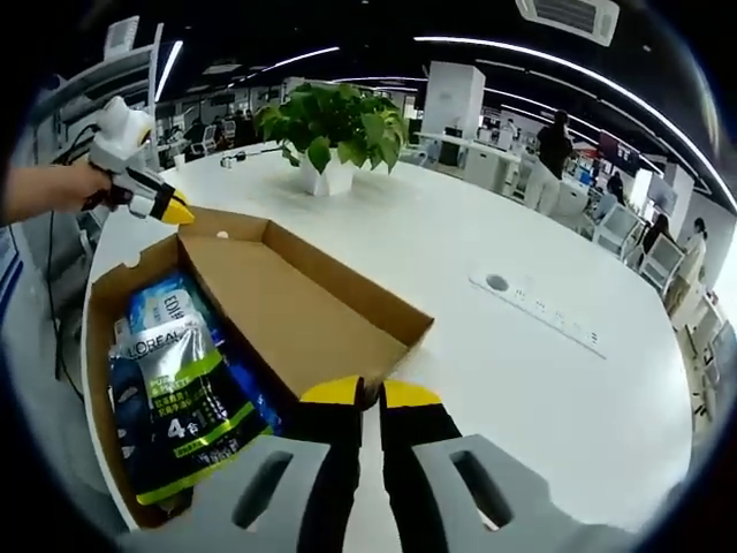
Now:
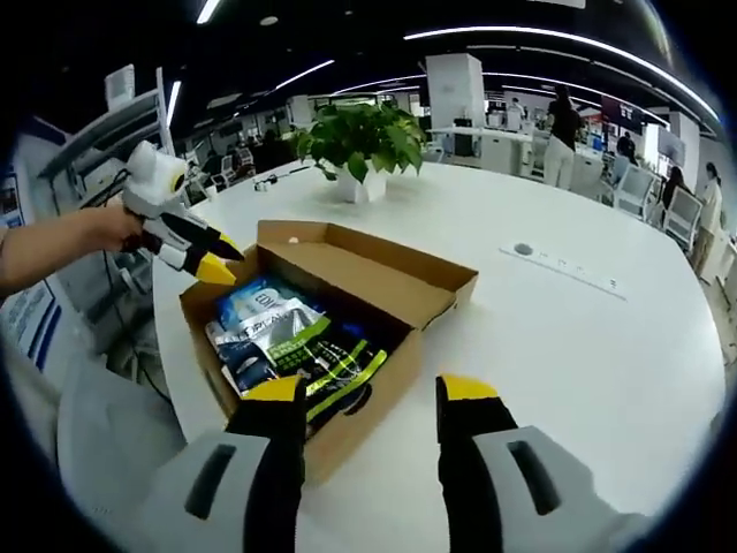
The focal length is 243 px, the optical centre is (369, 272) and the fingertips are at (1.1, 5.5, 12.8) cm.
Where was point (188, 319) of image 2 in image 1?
[91, 317]
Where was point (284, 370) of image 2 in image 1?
[160, 417]
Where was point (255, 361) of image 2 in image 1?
[135, 392]
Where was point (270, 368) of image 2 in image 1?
[146, 408]
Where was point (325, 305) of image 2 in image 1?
[224, 333]
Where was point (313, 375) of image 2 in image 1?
[187, 433]
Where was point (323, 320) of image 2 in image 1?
[213, 355]
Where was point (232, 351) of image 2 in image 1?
[117, 371]
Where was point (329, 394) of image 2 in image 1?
[197, 467]
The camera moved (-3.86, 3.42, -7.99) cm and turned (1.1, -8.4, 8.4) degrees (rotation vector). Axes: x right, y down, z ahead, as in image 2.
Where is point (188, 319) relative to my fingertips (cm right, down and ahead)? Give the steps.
Match in image 1: (91, 317)
Lens distortion: too large to triangulate
Depth ~ 24.0 cm
Right of the camera ~ -22.9 cm
Down from the camera ~ 6.0 cm
From the fingertips = (right, down, depth) - fingertips = (-22.9, 6.0, 24.0) - (1.1, 5.5, 12.8) = (-24.0, 0.5, 11.2) cm
Would closing now pinch that exact spot? no
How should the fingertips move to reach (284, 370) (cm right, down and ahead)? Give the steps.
Match in image 1: (160, 417)
Lens distortion: too large to triangulate
Depth ~ 19.2 cm
Right of the camera ~ -7.5 cm
Down from the camera ~ 8.7 cm
From the fingertips = (right, down, depth) - fingertips = (-7.5, 8.7, 19.2) - (1.1, 5.5, 12.8) = (-8.6, 3.2, 6.4) cm
Would closing now pinch that exact spot? no
